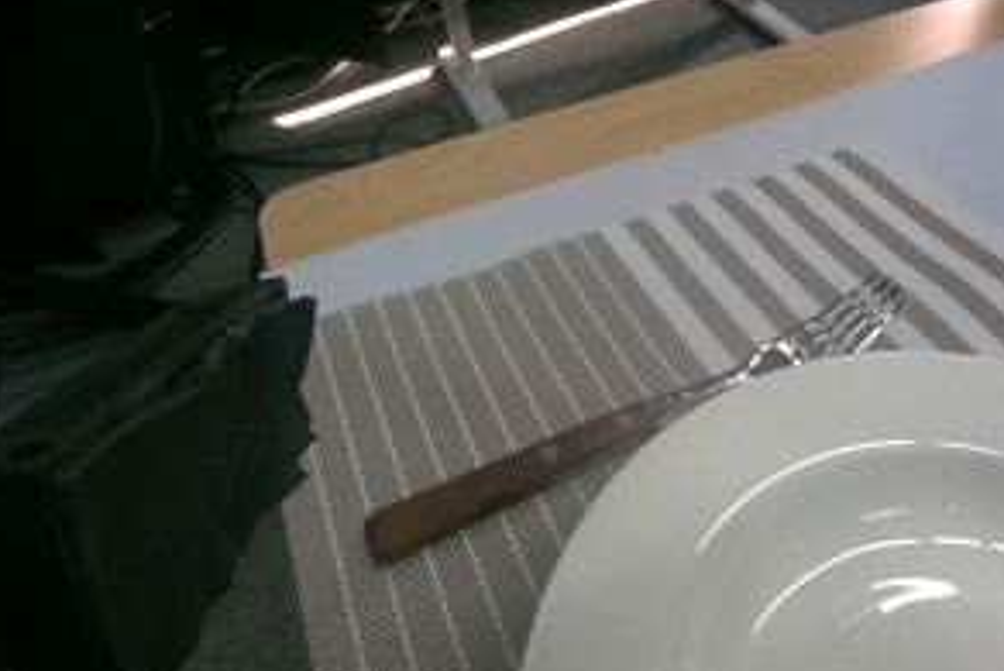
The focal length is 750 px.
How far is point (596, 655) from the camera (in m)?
0.175
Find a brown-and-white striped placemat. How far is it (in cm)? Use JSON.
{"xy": [469, 363], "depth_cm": 28.3}
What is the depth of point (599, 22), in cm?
191.0
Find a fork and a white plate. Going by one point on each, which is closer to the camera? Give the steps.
Fork: at (424, 517), depth ≈ 22.9 cm
White plate: at (826, 548), depth ≈ 20.6 cm
Depths: 20.6 < 22.9
Closer: white plate
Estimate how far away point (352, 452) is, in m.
0.258
